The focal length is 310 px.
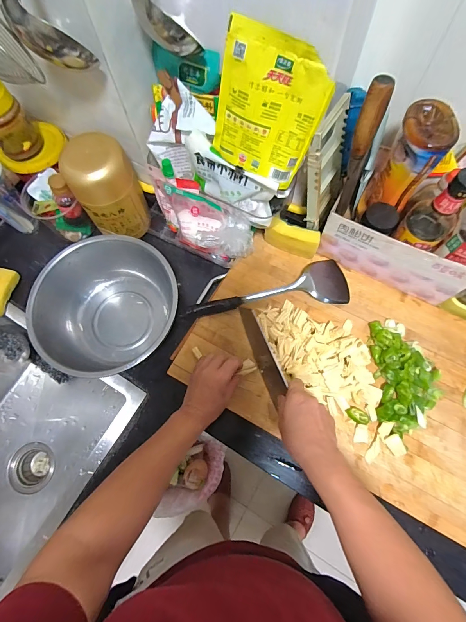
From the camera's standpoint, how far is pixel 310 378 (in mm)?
517

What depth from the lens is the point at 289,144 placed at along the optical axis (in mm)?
454

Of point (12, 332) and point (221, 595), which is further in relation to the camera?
point (12, 332)

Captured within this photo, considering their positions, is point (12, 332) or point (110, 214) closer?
point (110, 214)

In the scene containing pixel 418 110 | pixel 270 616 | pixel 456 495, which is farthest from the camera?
pixel 456 495

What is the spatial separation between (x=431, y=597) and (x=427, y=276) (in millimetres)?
423

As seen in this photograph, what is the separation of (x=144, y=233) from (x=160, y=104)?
22.5 centimetres

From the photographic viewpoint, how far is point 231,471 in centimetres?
109.3

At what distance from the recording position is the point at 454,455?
0.50 meters

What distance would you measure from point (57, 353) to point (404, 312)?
0.63 m

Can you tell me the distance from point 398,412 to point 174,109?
0.60m

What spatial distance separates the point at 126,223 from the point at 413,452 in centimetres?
62.9

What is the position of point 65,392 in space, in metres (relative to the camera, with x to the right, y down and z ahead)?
(-0.402, 0.196, 0.732)

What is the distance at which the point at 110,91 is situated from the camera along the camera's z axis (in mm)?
466

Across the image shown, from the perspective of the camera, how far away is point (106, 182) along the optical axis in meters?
0.51

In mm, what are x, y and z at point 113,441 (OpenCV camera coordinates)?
(-207, 224, 526)

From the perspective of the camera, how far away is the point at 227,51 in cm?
38.9

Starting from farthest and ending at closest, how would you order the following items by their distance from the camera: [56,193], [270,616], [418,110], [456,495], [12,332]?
[12,332], [56,193], [456,495], [418,110], [270,616]

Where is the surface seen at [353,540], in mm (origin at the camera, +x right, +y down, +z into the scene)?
(123, 234, 317)

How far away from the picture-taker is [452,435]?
50.8cm

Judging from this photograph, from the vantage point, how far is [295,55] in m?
0.38

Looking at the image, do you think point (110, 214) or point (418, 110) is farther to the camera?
point (110, 214)

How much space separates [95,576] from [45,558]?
0.160 feet
